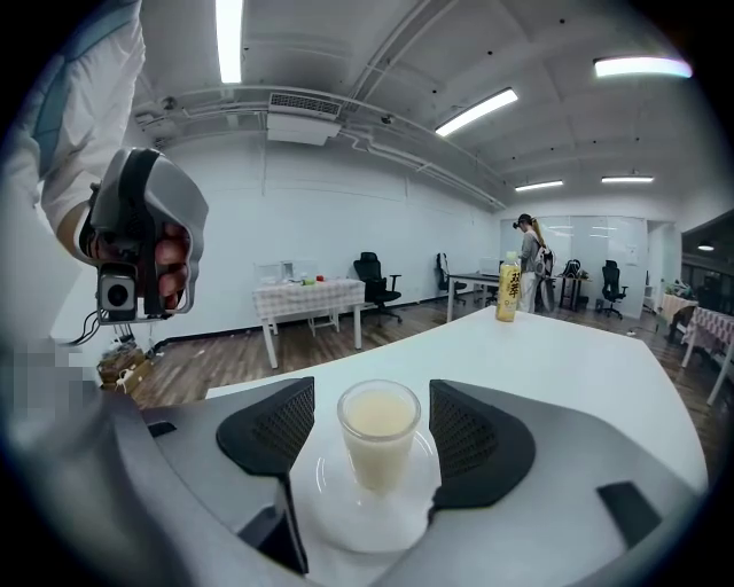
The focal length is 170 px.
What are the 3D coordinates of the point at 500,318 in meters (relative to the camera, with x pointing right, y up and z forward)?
(0.375, -0.071, 0.415)

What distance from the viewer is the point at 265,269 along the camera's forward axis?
175.2 centimetres

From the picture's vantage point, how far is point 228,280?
1867 mm

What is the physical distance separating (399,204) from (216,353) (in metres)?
3.40

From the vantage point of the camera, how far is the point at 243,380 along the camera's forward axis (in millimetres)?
1148

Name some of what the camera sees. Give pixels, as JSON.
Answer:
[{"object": "clear dish", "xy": [367, 522]}]

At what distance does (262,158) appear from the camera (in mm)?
1747

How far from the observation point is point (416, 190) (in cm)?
292.4

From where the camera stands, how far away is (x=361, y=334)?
206.1cm

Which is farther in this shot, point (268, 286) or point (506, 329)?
point (268, 286)

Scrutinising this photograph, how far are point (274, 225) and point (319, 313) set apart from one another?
138.6 cm

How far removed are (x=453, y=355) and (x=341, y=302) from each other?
1.31 meters

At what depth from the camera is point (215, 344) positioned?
164.6 centimetres

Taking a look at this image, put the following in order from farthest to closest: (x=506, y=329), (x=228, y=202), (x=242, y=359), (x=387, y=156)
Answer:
(x=387, y=156) → (x=228, y=202) → (x=242, y=359) → (x=506, y=329)

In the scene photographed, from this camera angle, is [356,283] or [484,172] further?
[484,172]

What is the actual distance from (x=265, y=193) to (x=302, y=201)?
0.50 metres

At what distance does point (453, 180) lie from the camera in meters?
2.83

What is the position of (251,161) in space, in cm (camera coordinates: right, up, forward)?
(-154.1, 175.6, 170.2)
